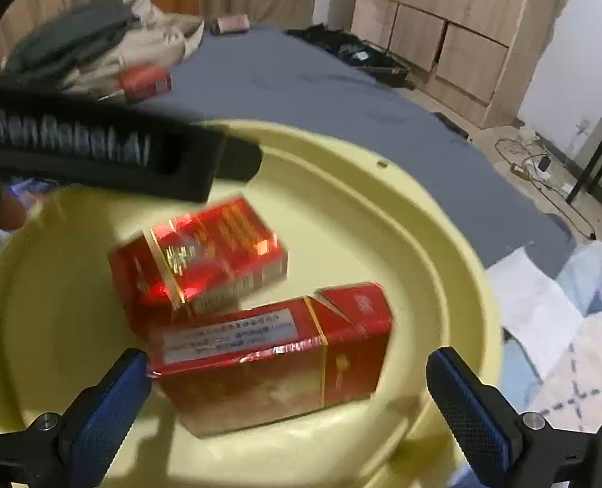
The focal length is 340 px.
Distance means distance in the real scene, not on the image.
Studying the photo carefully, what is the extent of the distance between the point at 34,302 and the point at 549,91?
2242 mm

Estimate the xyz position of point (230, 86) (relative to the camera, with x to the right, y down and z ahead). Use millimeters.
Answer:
(-98, -225, 441)

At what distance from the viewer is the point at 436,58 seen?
62.89 inches

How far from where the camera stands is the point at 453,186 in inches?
13.87

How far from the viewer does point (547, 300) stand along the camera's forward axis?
9.67 inches

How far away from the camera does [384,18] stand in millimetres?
1727

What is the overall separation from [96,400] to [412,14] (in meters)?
2.123

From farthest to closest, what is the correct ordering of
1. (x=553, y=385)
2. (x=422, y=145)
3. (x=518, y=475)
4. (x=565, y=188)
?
(x=565, y=188) > (x=422, y=145) > (x=553, y=385) > (x=518, y=475)

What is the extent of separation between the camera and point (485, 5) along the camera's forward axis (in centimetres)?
118.8

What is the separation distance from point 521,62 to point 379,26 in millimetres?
894

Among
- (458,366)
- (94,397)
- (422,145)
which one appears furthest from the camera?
(422,145)

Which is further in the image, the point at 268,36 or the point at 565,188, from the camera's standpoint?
the point at 565,188

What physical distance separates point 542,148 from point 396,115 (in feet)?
5.642

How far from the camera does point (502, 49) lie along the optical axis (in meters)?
1.254

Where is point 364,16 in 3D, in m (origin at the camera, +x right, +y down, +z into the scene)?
(0.424, -1.470, 1.830)

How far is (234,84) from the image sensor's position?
0.447 m

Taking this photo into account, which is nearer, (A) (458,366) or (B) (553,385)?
(A) (458,366)

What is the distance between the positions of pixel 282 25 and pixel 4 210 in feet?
7.061

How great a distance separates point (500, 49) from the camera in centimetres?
126.3

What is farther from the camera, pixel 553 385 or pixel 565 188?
pixel 565 188

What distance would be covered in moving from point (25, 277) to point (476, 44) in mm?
1904

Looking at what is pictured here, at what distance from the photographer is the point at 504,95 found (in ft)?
4.820

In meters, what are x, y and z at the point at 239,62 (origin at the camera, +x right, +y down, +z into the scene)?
(-0.097, -0.296, 0.496)
